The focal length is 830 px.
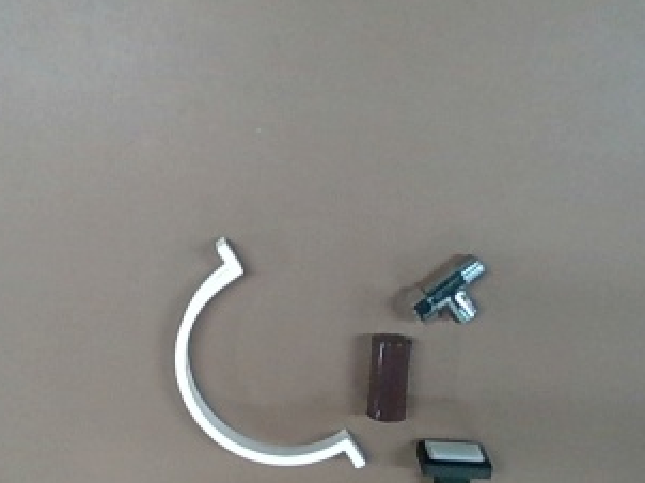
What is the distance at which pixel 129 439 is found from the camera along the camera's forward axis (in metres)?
0.632

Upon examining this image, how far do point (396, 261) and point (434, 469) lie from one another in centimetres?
15.6

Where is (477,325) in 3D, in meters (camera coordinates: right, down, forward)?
(0.115, 0.064, 0.639)

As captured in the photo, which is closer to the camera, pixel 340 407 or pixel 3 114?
pixel 3 114

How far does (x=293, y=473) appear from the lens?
2.113 feet

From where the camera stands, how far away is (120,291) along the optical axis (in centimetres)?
61.7

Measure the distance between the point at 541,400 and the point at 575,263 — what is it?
10.7 cm

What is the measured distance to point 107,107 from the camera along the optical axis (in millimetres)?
601

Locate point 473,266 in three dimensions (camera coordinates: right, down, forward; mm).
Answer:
(107, 19, 619)

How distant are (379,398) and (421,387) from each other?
1.69 inches

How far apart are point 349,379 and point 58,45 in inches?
12.94

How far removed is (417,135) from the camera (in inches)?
24.35

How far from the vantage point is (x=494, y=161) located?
0.625 meters

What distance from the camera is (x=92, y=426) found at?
0.629 m

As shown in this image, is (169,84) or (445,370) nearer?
(169,84)

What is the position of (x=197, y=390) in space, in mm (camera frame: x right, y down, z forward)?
(-97, 115, 630)

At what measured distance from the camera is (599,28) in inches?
24.33

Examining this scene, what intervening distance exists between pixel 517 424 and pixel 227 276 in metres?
0.252

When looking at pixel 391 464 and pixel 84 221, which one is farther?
pixel 391 464

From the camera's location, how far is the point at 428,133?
0.619m

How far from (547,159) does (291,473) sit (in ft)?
0.997
